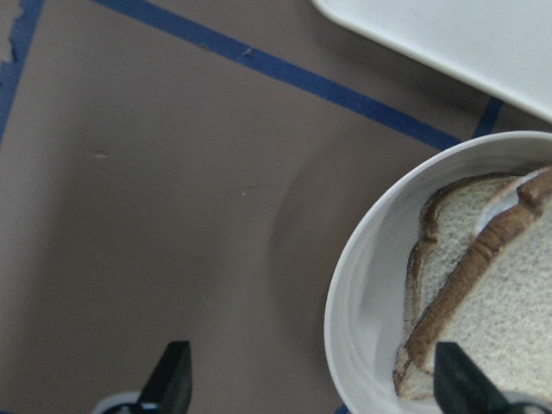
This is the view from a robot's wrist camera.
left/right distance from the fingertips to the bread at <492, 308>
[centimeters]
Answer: right 10cm
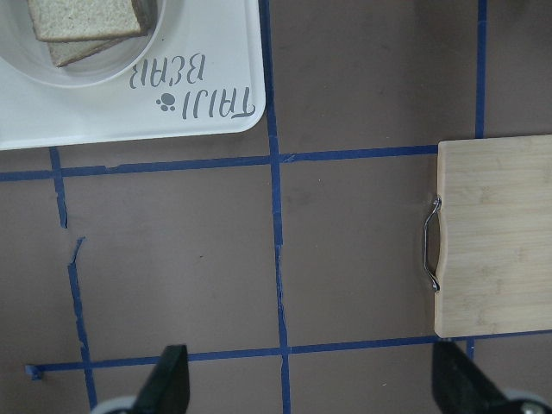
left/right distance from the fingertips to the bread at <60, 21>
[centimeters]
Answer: left 22cm
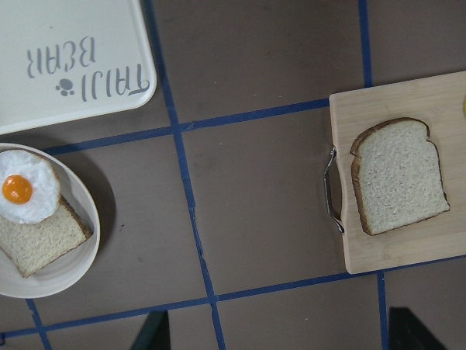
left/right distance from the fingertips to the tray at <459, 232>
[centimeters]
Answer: right 26cm
